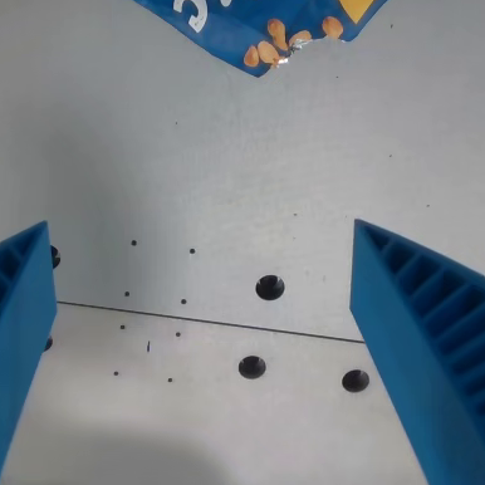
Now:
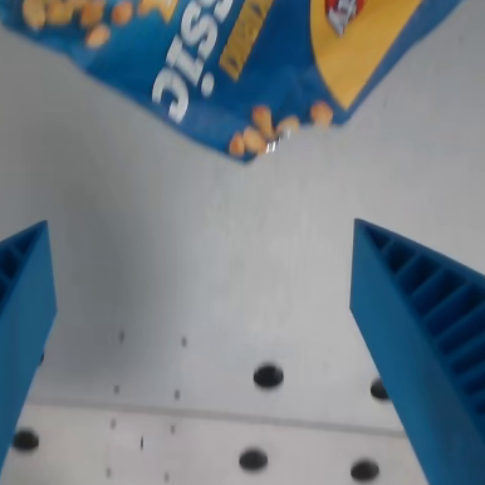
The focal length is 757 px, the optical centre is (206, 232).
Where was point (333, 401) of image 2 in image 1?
[329, 314]
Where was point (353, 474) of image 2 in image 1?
[345, 384]
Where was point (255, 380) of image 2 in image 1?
[257, 291]
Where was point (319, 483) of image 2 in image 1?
[313, 392]
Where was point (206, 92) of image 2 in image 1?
[225, 5]
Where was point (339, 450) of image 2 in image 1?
[333, 361]
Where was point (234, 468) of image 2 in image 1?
[234, 374]
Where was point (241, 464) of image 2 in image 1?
[241, 371]
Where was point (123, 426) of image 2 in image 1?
[132, 330]
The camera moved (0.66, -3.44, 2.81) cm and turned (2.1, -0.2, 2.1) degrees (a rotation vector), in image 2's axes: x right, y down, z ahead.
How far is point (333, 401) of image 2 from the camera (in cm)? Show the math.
Same point in image 1: (329, 314)
Lens distortion: small
Without the rotation = (329, 314) rotated by (-2.1, 0.2, -2.1) degrees = (336, 338)
Shift in y = 338 - 401 = -63 px
Pixels from centre = 338 - 232 = 106 px
Depth = (focal length · move down - pixels from centre · move ahead) / shift = (757 · (-3.44) - 106 · 2.81) / (-63) = (-2604.08 - 297.86) / (-63) = -2901.94 / (-63) = 46.1 cm
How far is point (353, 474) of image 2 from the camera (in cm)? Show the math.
Same point in image 1: (345, 384)
Lens distortion: small
Without the rotation = (345, 384) rotated by (-2.1, 0.2, -2.1) degrees = (355, 408)
Shift in y = 408 - 474 = -66 px
Pixels from centre = 408 - 232 = 176 px
Depth = (focal length · move down - pixels from centre · move ahead) / shift = (757 · (-3.44) - 176 · 2.81) / (-66) = (-2604.08 - 494.56) / (-66) = -3098.64 / (-66) = 46.9 cm
